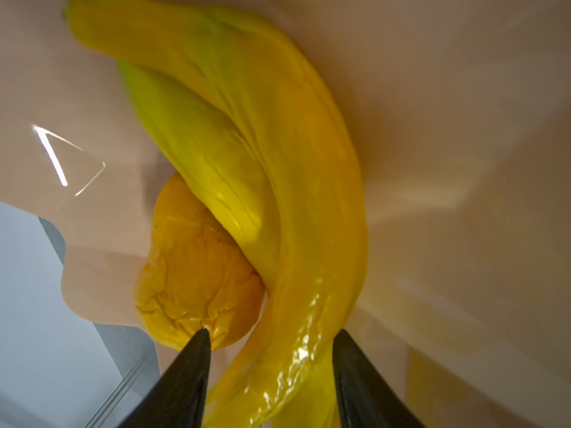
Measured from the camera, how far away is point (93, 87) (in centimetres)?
9.4

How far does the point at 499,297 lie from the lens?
0.228 ft

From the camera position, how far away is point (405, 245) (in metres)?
0.093

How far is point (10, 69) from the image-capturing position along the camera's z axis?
84 millimetres

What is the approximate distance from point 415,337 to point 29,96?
188 mm

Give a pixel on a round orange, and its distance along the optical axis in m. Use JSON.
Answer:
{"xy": [191, 274], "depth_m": 0.107}

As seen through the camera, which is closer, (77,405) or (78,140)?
(78,140)

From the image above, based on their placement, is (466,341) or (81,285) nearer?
(466,341)

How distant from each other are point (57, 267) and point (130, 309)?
36.2 centimetres

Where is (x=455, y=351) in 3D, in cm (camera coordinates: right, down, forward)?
(5.9, 4.5, 8.9)

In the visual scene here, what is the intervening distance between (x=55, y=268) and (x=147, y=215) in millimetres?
401

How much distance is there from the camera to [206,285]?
0.106 metres

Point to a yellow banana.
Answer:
(277, 186)

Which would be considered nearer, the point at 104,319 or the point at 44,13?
the point at 44,13

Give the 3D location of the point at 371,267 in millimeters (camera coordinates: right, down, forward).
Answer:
(38, 22, 111)

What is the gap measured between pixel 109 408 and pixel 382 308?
1.122 meters

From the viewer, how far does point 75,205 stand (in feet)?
0.442

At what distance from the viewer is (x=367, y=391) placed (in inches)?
2.64

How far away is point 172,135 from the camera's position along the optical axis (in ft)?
0.267

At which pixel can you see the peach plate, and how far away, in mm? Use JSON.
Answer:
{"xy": [35, 148], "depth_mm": 109}
